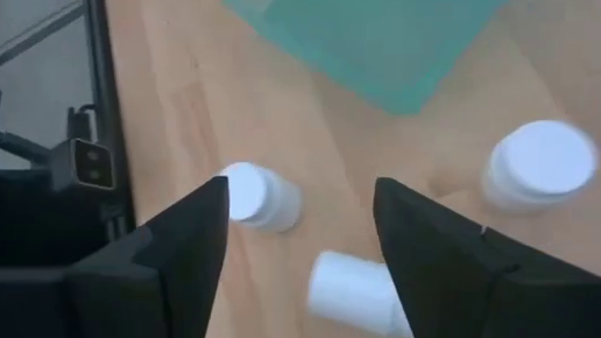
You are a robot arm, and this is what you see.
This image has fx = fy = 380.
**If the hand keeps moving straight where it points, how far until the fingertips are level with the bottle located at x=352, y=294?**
7.6 centimetres

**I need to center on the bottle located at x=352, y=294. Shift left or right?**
right

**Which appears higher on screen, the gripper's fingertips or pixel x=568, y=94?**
pixel x=568, y=94

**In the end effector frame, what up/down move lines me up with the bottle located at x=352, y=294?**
down by 10.4 centimetres

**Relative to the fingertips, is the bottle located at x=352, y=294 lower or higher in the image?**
lower

